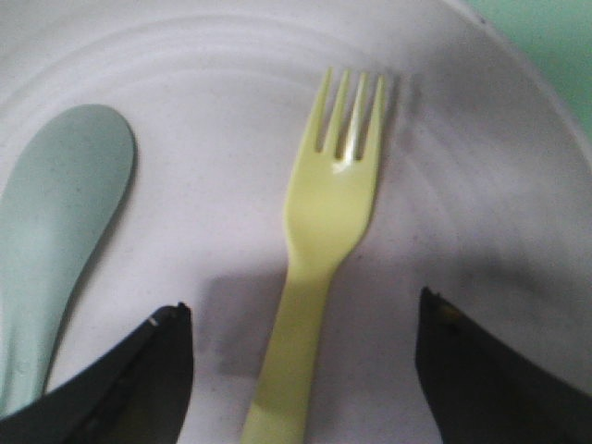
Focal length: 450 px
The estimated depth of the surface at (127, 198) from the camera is 149 mm.
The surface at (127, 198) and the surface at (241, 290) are 48 mm apart.
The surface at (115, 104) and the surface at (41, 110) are 24 mm apart.
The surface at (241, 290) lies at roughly 143 mm from the camera.
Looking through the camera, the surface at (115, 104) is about 151 mm away.
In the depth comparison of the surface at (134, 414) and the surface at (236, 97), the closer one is the surface at (134, 414).
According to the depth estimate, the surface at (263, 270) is 143 mm from the camera.
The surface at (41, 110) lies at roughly 151 mm from the camera.
